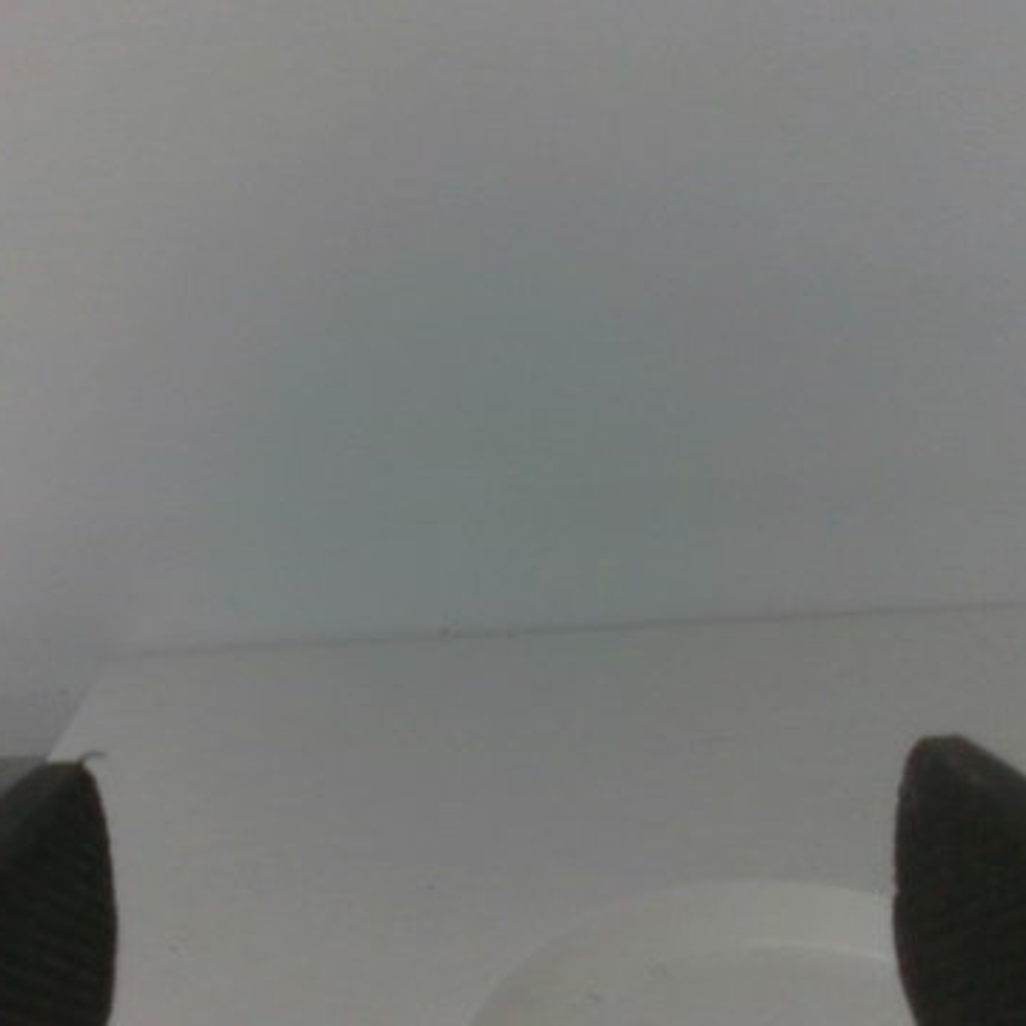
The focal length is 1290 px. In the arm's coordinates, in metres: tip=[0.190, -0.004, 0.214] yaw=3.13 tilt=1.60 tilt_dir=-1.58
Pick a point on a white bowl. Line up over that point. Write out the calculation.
White bowl: at (708, 956)
Where the gripper would land: below the picture
Offset right in the picture ≈ 0.062 m
Offset up in the picture ≈ 0.230 m
Picture right, in the arm's axes = (cos(yaw), sin(yaw)) = (cos(3.13), sin(3.13)) = (-1.000, 0.012)
Picture up, in the arm's axes = (-sin(yaw), cos(yaw)) = (-0.012, -1.000)
Move = offset right × picture right + offset up × picture up = 0.062 × (-1.000, 0.012) + 0.230 × (-0.012, -1.000) = (-0.065, -0.229) m
Target = tip + move = (0.190, -0.004) + (-0.065, -0.229) = (0.125, -0.233) m
Length of the move = √((-0.065)² + (-0.229)²) = 0.238 m
Already lined up (within 0.02 m)? 0.238 ≥ 0.02, so no
